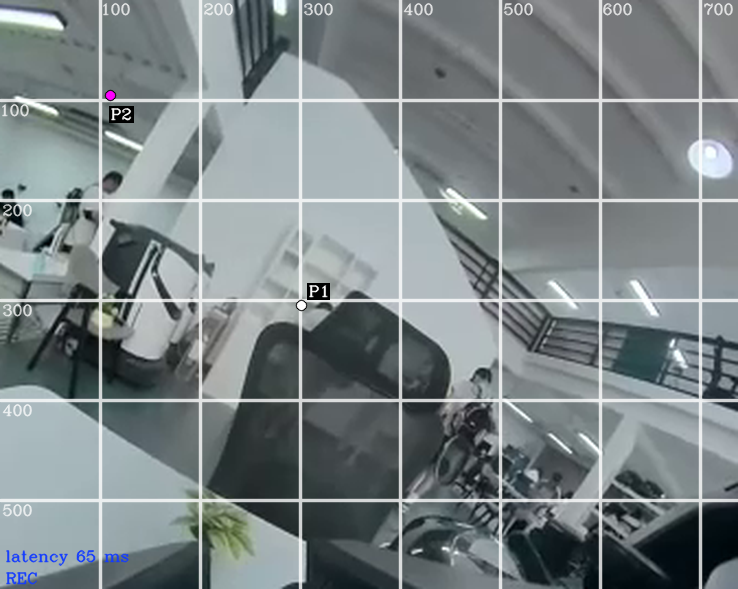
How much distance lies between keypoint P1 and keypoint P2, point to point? approximately 4.00 m
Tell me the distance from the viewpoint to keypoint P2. approximately 3.48 m
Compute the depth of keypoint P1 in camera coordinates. approximately 3.36 m
